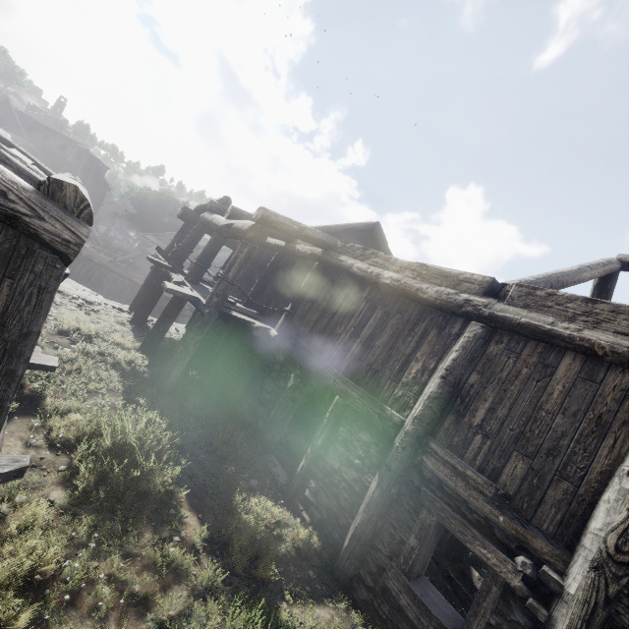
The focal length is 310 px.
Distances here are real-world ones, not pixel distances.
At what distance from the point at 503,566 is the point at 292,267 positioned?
809 centimetres

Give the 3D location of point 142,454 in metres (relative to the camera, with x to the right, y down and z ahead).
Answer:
(-2.54, 2.06, 4.63)

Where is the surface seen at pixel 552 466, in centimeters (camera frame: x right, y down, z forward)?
(298, 190, 394)

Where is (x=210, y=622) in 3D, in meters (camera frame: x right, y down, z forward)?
(-1.09, 3.25, 3.32)

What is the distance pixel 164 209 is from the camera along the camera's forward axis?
52406 millimetres

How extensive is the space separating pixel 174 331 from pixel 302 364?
25.5ft

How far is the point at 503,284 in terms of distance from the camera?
5.73 metres

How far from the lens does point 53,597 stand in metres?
3.00

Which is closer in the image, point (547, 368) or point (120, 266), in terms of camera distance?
point (547, 368)

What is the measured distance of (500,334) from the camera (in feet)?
16.4

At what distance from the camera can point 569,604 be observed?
3311 millimetres

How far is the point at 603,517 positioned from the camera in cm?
342

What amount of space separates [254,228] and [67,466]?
5629 millimetres

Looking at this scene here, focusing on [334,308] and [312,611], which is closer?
[312,611]

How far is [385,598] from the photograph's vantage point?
4508 mm

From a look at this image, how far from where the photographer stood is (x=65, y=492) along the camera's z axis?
3.90 m

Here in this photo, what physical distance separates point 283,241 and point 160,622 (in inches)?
367

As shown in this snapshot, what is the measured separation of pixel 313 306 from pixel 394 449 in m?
4.26

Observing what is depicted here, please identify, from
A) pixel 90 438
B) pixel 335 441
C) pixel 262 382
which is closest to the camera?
pixel 90 438

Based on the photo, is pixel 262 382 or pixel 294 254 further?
pixel 294 254

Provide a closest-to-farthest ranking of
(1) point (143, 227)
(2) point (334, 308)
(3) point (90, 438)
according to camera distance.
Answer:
(3) point (90, 438)
(2) point (334, 308)
(1) point (143, 227)

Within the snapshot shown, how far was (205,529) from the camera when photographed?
444 centimetres

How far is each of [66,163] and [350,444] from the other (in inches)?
2064
